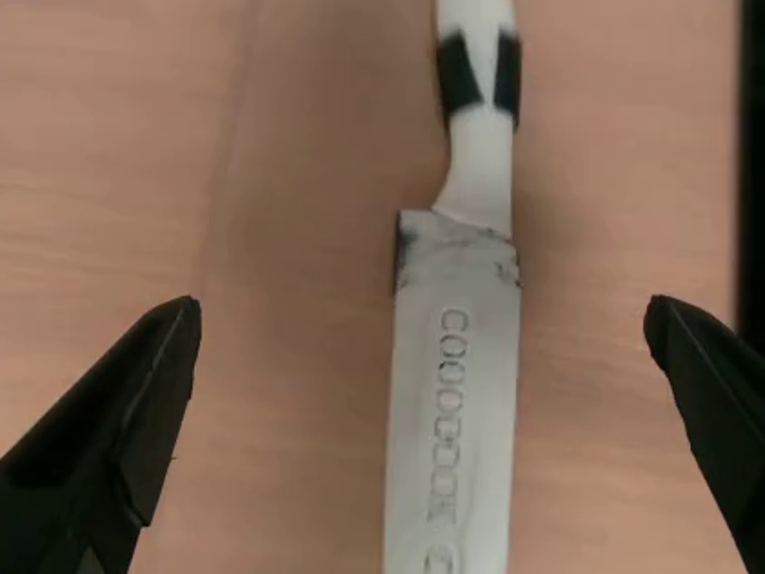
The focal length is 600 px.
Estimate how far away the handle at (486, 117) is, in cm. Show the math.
Physical size ≈ 2.4 cm
Edge pixels: (445, 116), (516, 118)
Size in pixels = √((516 − 445)² + (118 − 116)²) = 71 px
Distance from the camera = focal length × physical size ÷ size in pixels = 600 × 2.4 ÷ 71 = 20.3 cm
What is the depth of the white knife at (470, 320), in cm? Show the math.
Physical size ≈ 3.7 cm
Edge pixels: (396, 317), (519, 322)
Size in pixels = √((519 − 396)² + (322 − 317)²) = 123 px
Distance from the camera = focal length × physical size ÷ size in pixels = 600 × 3.7 ÷ 123 = 18.0 cm
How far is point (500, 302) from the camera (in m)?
0.181
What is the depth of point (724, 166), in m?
0.210
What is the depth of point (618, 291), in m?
0.202
